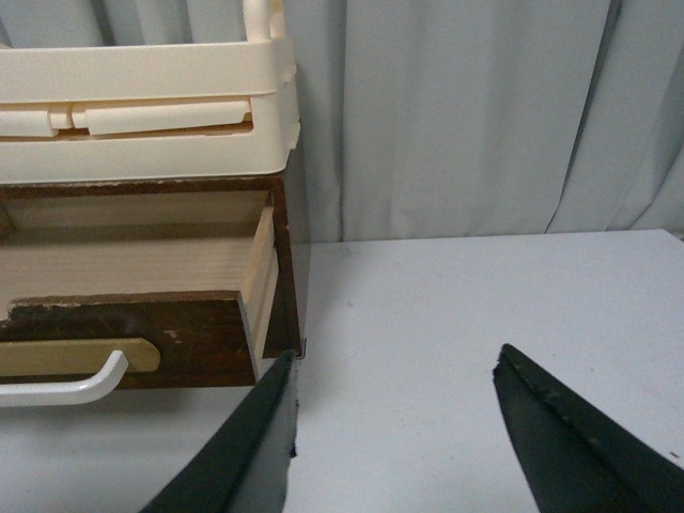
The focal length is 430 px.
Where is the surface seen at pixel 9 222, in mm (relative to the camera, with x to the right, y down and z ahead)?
(-373, -44, 471)

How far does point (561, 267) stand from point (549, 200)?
0.356ft

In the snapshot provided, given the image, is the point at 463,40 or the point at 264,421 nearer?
the point at 264,421

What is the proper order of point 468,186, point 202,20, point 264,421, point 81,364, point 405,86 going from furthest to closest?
1. point 468,186
2. point 405,86
3. point 202,20
4. point 81,364
5. point 264,421

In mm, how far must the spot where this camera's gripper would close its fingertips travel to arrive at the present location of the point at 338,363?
408

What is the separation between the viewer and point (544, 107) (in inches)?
23.18

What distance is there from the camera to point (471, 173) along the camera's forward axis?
0.645 metres

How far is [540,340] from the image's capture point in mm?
526

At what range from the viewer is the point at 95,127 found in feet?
1.131

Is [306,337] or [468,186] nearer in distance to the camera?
[306,337]

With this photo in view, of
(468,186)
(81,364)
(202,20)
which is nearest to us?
(81,364)

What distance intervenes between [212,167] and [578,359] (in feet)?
1.493

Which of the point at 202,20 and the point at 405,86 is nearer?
the point at 202,20

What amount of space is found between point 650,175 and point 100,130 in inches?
29.63

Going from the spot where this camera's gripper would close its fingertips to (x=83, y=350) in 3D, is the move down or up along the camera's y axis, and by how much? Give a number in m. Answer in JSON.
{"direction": "down", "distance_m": 0.032}

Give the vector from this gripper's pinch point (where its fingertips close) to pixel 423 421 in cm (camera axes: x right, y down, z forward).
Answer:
(0.6, 0.5, -2.7)

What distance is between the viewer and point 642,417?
1.390 ft

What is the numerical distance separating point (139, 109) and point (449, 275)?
48.0cm

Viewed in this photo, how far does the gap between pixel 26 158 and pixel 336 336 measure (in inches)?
14.38

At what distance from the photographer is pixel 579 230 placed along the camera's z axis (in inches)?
27.92

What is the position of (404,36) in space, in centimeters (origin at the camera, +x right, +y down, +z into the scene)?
(7.8, -28.4, 53.4)

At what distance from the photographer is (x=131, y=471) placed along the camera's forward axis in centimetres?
38.1

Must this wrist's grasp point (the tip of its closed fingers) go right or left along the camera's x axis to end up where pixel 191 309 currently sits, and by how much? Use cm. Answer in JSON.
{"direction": "left", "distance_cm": 9.7}

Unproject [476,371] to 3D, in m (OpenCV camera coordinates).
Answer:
(0.152, 0.125, 0.483)

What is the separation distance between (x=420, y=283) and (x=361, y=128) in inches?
9.51

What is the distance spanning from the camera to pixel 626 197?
2.243ft

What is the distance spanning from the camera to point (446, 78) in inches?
22.23
